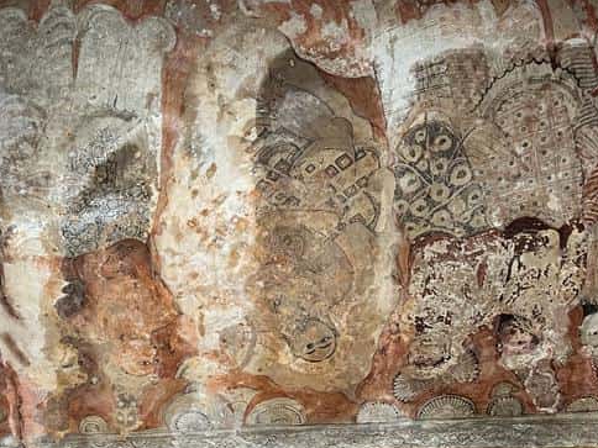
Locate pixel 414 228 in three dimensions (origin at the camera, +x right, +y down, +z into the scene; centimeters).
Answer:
(35, 1, 245)

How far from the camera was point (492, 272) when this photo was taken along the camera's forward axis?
2553 mm

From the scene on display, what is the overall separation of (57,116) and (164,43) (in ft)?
1.20

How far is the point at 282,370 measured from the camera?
2588 millimetres

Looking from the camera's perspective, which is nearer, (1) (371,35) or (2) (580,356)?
(1) (371,35)

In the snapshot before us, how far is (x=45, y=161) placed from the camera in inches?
85.9

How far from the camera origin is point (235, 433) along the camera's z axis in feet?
8.76

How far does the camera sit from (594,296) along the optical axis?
264 cm

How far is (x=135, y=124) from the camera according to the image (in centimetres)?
218

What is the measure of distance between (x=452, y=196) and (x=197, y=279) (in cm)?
82

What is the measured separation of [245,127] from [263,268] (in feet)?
1.50

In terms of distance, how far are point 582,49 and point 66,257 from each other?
5.26 ft

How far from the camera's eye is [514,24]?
224cm

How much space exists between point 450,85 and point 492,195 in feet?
1.25

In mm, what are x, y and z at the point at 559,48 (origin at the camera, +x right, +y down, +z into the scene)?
(723, -493, 2286)

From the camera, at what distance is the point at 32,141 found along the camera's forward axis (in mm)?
2158

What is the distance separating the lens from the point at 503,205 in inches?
97.2

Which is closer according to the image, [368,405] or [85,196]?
[85,196]

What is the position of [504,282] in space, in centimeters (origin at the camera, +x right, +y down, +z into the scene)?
(65, 18, 257)

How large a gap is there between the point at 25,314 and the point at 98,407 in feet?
1.37
